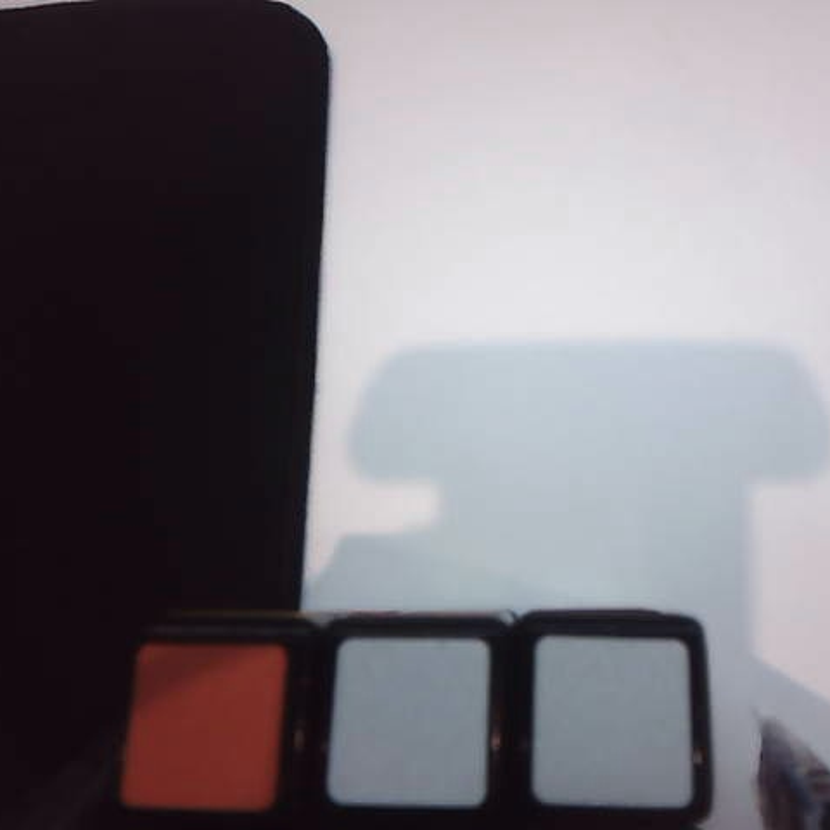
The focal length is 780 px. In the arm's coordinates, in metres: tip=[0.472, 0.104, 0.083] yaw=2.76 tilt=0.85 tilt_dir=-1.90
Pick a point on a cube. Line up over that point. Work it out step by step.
Cube: pixel (419, 716)
Going straight down, the gripper lands at: (449, 718)
Error right in the picture: about -0.001 m
Error up in the picture: about 0.002 m
Picture right, in the arm's axes = (cos(yaw), sin(yaw)) = (cos(2.76), sin(2.76)) = (-0.928, 0.372)
Picture up, in the arm's axes = (-sin(yaw), cos(yaw)) = (-0.372, -0.928)
Move = error right * picture right + error up * picture up = -0.001 * (-0.928, 0.372) + 0.002 * (-0.372, -0.928) = (0.000, -0.002) m
New position = tip + move = (0.472, 0.104) + (0.000, -0.002) = (0.472, 0.102) m
Length of the move = sqrt(0.000^2 + (-0.002)^2) = 0.002 m
Lined up already (within 0.02 m)? 0.002 < 0.02, so yes
